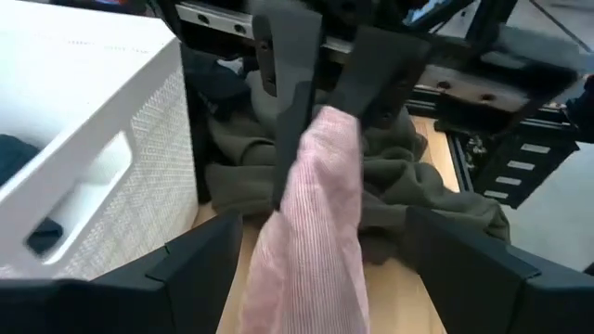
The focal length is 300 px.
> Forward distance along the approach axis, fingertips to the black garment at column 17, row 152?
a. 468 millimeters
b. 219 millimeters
b. 219 millimeters
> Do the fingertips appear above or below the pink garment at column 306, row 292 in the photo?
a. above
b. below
a. above
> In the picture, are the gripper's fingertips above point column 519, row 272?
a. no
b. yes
b. yes
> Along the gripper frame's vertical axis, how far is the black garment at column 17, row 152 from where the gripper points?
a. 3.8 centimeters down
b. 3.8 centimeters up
a. 3.8 centimeters down
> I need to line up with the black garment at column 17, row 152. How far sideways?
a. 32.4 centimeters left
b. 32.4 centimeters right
a. 32.4 centimeters left
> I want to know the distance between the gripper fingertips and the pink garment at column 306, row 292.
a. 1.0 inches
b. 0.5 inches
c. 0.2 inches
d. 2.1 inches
a. 1.0 inches
